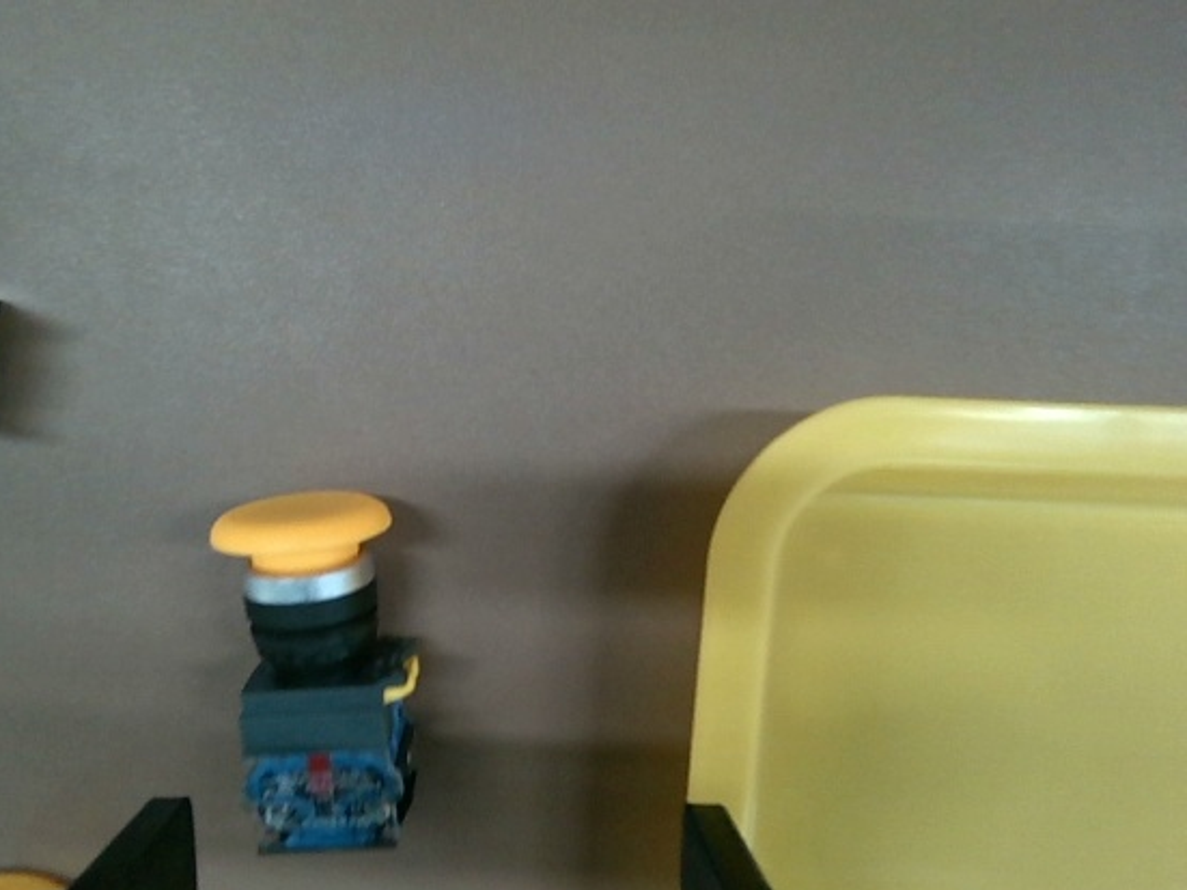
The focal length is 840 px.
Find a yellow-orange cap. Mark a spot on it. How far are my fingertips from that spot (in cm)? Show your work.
Where the fingertips would meet: pixel (448, 824), depth ≈ 16.4 cm
Yellow-orange cap: pixel (309, 533), depth ≈ 17.0 cm
Ahead = object depth - fingertip depth = 17.0 - 16.4 = 0.6 cm
Right of the fingertips ≈ -2.9 cm
Down from the fingertips ≈ -5.7 cm
Total distance = sqrt(ahead^2 + right^2 + down^2) = sqrt(0.6^2 + (-2.9)^2 + (-5.7)^2) = 6.4 cm
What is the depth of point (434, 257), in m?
0.19
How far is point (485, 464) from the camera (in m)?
0.20
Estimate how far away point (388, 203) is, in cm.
19.0
